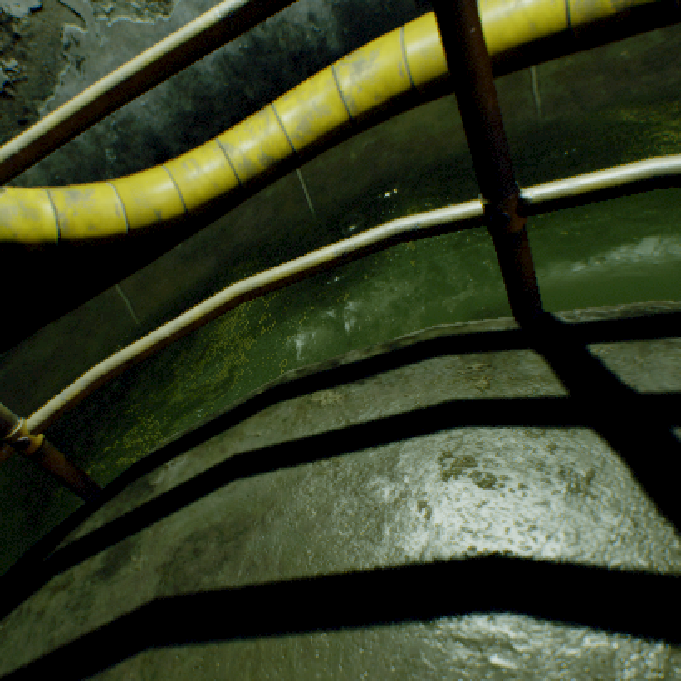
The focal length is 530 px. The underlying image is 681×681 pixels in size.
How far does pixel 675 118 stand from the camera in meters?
2.99

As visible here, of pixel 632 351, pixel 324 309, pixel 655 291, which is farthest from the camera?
pixel 324 309

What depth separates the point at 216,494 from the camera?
1138 millimetres

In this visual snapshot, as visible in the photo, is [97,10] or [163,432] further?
[97,10]

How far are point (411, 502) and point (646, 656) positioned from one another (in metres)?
0.39

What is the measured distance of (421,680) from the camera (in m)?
0.72

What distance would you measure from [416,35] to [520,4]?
607 mm

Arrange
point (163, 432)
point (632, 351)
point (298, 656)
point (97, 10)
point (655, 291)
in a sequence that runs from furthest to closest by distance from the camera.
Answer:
1. point (97, 10)
2. point (163, 432)
3. point (655, 291)
4. point (632, 351)
5. point (298, 656)

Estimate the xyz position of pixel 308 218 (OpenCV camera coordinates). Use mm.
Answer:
(-257, -854, 3896)

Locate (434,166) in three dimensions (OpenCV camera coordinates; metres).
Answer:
(0.58, -1.10, 3.66)

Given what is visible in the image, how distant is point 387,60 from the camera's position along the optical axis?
3.68m

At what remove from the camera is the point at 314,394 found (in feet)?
4.12

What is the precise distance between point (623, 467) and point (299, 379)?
72 centimetres

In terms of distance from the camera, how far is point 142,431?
3186mm

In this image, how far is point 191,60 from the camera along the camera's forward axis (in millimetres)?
906

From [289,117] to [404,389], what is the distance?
10.5ft

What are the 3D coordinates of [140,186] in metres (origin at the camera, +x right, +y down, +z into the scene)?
(-1.42, -1.06, 3.71)

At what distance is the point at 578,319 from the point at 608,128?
2.51 m

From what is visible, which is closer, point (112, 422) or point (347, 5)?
point (112, 422)

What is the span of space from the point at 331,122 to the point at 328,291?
1.31 metres

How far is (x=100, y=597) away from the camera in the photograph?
104 centimetres

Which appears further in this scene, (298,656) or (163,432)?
(163,432)

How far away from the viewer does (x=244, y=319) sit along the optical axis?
3396 millimetres
